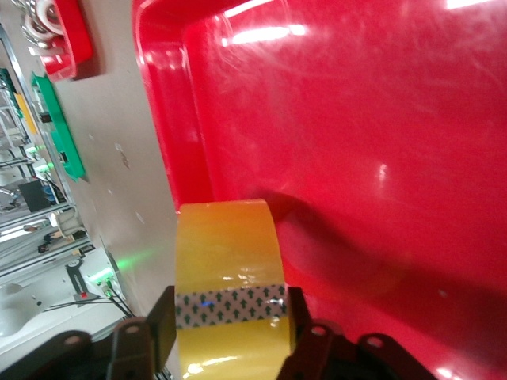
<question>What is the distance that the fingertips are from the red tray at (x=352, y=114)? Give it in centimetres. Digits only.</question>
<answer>11.2</answer>
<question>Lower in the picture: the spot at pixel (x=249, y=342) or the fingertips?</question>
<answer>the spot at pixel (x=249, y=342)</answer>
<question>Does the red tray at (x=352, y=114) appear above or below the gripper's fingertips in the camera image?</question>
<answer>above</answer>
